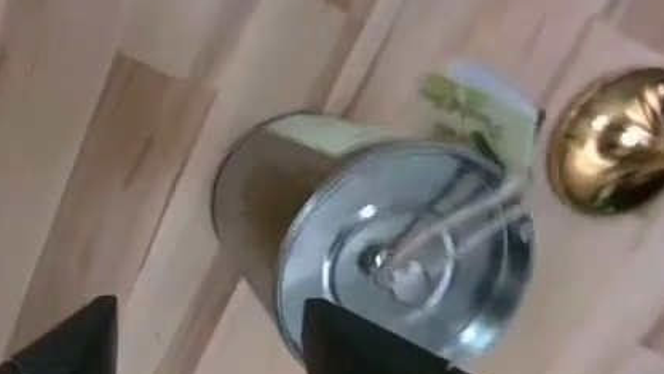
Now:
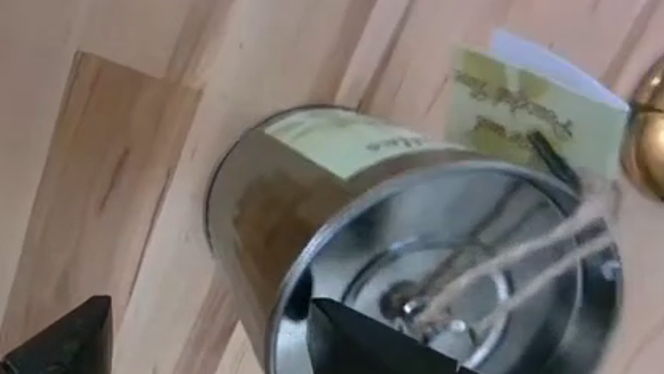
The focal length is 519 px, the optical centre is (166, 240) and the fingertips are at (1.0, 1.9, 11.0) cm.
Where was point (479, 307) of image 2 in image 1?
[432, 256]
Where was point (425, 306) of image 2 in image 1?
[392, 257]
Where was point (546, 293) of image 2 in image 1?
[483, 249]
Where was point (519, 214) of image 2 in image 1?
[465, 193]
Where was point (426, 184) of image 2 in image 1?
[395, 161]
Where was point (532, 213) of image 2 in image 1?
[474, 193]
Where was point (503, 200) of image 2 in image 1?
[453, 181]
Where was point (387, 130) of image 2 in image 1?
[365, 127]
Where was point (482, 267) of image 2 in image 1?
[435, 227]
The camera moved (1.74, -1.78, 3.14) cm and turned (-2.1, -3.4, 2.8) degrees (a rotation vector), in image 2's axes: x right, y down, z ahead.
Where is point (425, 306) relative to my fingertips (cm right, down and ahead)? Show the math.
Same point in image 1: (392, 257)
Lens distortion: small
Without the rotation = (392, 257) rotated by (2.1, 3.4, -2.8) degrees = (430, 226)
Shift in y = 226 - 306 = -80 px
Pixels from centre = 226 - 240 = -14 px
Depth = (focal length * move down - pixels from centre * move ahead) / shift = (519 * (-1.78) - (-14) * 3.14) / (-80) = (-923.82 - (-43.96)) / (-80) = -879.86 / (-80) = 11.0 cm
Right of the camera = (x - centre x) * depth / focal length = (425 - 166) * 11.0 / 519 = 5.5 cm
Down from the camera = (y - centre y) * depth / focal length = (306 - 240) * 11.0 / 519 = 1.4 cm
Offset = (right, down, depth) - fingertips = (5.5, 1.4, 11.0) - (1.0, 1.9, 11.0) = (4.5, -0.5, 0.0) cm
Would closing now pinch that exact spot? maybe
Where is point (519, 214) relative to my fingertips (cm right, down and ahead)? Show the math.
Same point in image 1: (465, 193)
Lens distortion: small
Without the rotation = (465, 193) rotated by (2.1, 3.4, -2.8) degrees = (506, 156)
Shift in y = 156 - 214 = -58 px
Pixels from centre = 156 - 240 = -84 px
Depth = (focal length * move down - pixels from centre * move ahead) / shift = (519 * (-1.78) - (-84) * 3.14) / (-58) = (-923.82 - (-263.76)) / (-58) = -660.06 / (-58) = 11.4 cm
Right of the camera = (x - centre x) * depth / focal length = (519 - 166) * 11.4 / 519 = 7.8 cm
Down from the camera = (y - centre y) * depth / focal length = (214 - 240) * 11.4 / 519 = -0.6 cm
Offset = (right, down, depth) - fingertips = (7.8, -0.6, 11.4) - (1.0, 1.9, 11.0) = (6.8, -2.5, 0.4) cm
Would closing now pinch that exact spot? no
